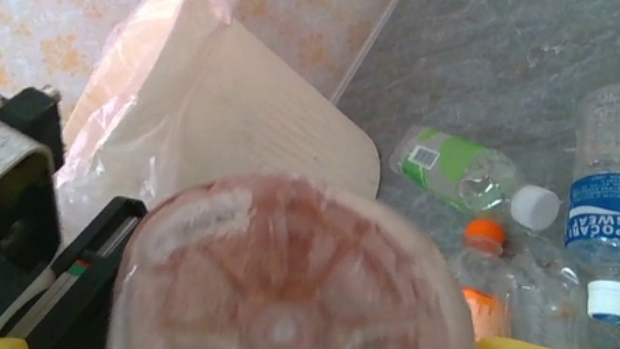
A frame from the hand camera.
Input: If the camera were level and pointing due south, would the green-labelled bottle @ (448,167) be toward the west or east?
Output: West
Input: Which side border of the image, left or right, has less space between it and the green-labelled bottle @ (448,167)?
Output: Right
